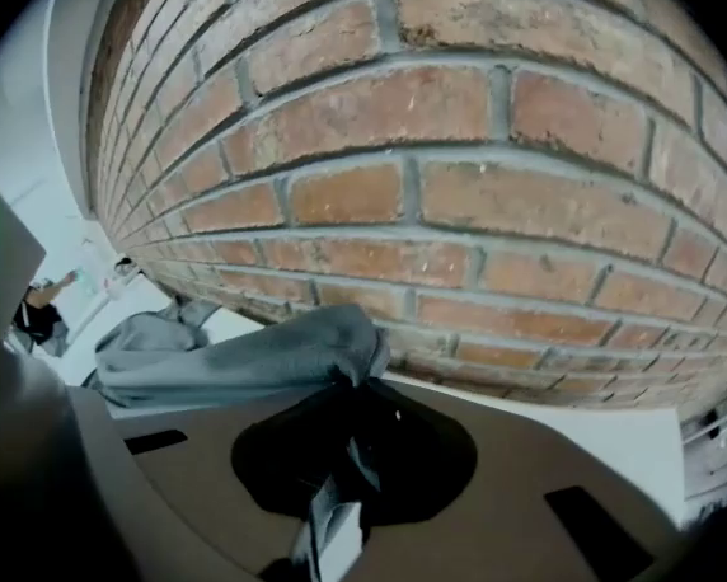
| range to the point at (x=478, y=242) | 5.2 inches |
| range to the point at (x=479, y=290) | 6.2 inches |
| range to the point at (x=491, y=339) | 7.5 inches |
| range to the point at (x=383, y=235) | 6.2 inches |
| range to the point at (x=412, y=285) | 7.2 inches |
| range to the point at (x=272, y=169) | 5.8 inches |
